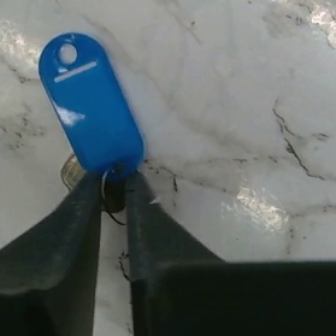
- Width of the blue key at 91,105 greater than 1cm?
= Yes
- From the image, estimate how long the blue key at 91,105 really is. In centimeters, please. Round it. Just the number.
= 5
- the depth at the blue key at 91,105, in centimeters? Round it. Just the number.
= 15
